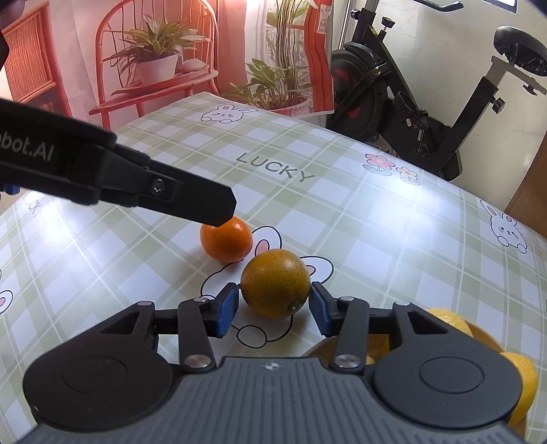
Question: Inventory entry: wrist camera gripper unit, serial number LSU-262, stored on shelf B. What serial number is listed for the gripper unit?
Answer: LSU-262

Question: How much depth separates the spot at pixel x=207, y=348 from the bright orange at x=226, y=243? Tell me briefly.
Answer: About 4.3 inches.

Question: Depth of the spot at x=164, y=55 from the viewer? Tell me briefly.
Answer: Approximately 24.2 inches.

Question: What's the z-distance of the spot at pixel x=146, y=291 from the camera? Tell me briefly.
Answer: Maybe 6.7 inches.

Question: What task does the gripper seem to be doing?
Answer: Picking up oranges

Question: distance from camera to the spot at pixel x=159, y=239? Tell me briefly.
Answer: Looks like 8.1 inches.

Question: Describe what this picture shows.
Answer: A black gripper is at an orange on a checked, cartoon-printed cloth, with another orange behind it, more fruit at the lower right, and potted plants and an exercise bike in the background.

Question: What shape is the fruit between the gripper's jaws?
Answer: It is round, like a ball.

